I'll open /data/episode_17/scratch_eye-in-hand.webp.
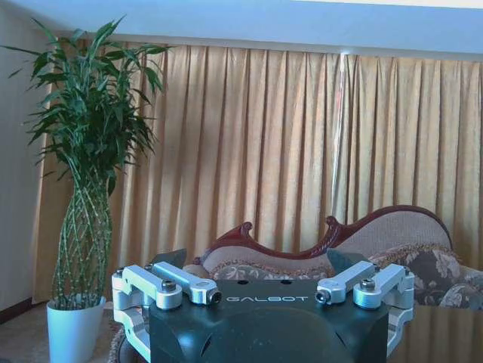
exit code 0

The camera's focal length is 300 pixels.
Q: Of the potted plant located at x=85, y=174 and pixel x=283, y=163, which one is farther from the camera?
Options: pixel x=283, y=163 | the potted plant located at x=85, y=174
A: pixel x=283, y=163
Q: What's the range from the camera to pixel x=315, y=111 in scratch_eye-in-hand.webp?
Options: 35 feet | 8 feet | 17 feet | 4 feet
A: 8 feet
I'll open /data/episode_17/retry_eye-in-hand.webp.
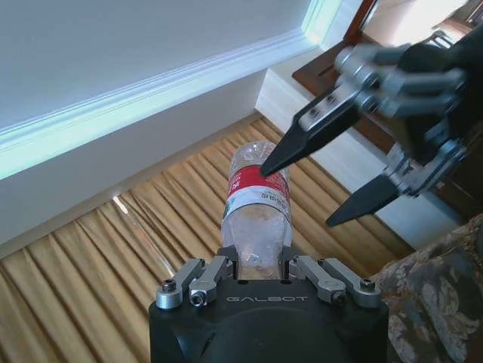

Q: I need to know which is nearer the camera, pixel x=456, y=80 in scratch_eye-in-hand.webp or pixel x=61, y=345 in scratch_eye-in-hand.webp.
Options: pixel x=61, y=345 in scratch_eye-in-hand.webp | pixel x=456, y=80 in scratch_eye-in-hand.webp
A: pixel x=61, y=345 in scratch_eye-in-hand.webp
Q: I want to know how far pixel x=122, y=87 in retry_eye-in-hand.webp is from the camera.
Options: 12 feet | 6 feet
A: 6 feet
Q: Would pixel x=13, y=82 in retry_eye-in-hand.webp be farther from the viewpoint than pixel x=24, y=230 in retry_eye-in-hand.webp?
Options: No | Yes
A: No
